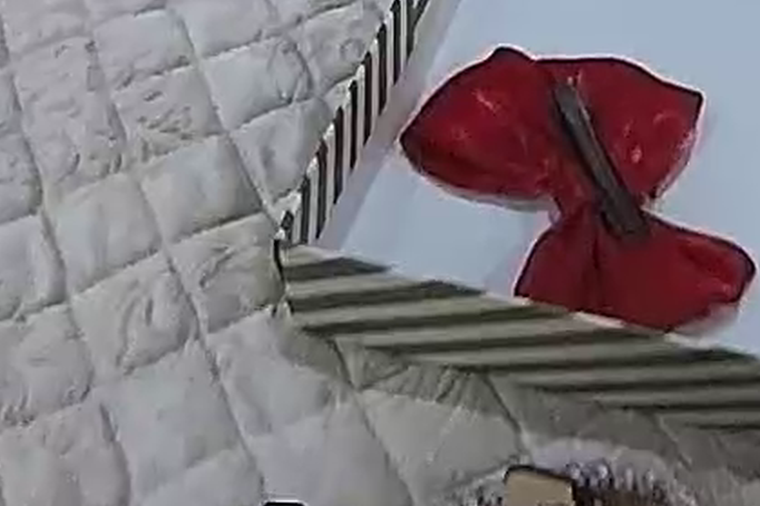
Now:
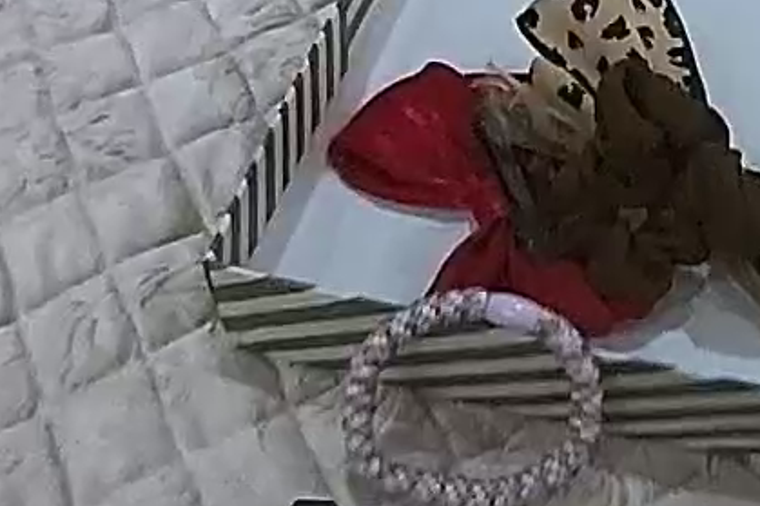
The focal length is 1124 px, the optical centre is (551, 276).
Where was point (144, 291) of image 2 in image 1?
[203, 271]
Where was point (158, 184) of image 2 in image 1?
[215, 162]
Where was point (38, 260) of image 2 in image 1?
[92, 237]
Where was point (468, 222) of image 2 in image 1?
[548, 208]
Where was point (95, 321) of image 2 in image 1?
[151, 302]
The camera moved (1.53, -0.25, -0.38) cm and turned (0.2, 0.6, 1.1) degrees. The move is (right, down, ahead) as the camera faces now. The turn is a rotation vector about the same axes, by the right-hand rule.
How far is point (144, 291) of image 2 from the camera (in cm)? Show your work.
In image 1: (203, 271)
Lens distortion: too large to triangulate
Depth ≈ 29.6 cm
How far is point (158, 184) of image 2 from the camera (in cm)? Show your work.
In image 1: (215, 162)
Lens distortion: too large to triangulate
Depth ≈ 32.4 cm
